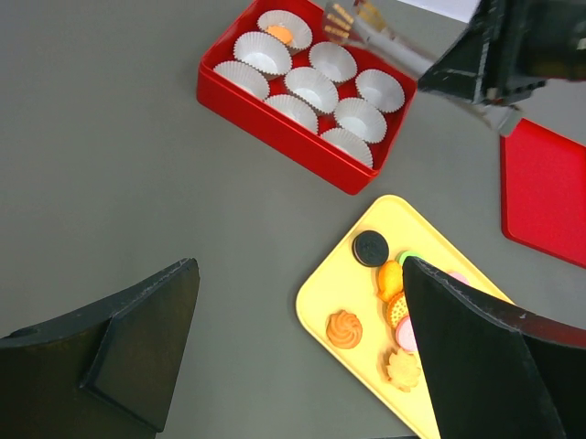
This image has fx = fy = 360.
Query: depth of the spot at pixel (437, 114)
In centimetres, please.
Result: 57.7 centimetres
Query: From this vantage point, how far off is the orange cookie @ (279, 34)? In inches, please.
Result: 20.0 inches
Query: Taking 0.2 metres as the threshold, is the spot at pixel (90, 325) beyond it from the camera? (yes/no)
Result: No
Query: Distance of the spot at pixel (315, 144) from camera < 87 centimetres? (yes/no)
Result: Yes
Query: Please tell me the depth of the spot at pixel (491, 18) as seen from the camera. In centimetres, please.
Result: 28.2 centimetres
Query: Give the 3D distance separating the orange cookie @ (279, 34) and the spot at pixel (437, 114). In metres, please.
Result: 0.278 metres
